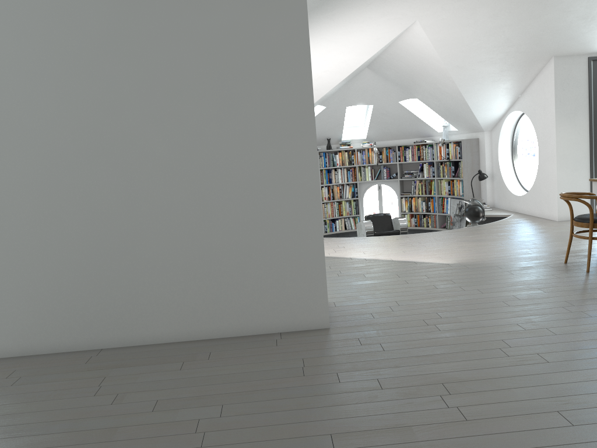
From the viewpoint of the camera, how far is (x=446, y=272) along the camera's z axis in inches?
205

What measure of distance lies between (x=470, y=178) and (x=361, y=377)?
809 cm

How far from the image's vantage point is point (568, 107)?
7.69 metres

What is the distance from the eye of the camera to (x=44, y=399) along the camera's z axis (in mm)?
2962

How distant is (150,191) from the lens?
3.65m

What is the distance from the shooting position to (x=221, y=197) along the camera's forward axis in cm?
368

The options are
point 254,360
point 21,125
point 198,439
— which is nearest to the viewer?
point 198,439

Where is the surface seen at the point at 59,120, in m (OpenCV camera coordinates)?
(-1.65, -0.61, 3.57)

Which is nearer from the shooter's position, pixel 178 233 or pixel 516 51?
pixel 178 233

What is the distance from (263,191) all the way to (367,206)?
109 ft

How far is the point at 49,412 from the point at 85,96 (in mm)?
2027

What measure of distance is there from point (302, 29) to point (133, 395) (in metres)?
2.59

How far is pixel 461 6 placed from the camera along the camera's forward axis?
250 inches

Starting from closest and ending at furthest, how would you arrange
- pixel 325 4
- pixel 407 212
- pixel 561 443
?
pixel 561 443, pixel 325 4, pixel 407 212

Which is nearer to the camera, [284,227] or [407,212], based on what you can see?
[284,227]

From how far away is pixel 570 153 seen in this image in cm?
776

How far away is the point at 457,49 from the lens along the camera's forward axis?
7214mm

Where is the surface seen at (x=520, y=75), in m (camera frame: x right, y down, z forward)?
(3.47, -2.07, 8.05)

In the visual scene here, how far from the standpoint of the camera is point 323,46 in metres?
6.87

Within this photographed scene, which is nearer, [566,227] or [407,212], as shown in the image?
[566,227]

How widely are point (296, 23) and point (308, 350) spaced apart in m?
2.23

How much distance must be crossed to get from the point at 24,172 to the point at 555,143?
23.4 ft

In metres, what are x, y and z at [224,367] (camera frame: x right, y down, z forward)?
(-0.46, 0.99, 3.24)
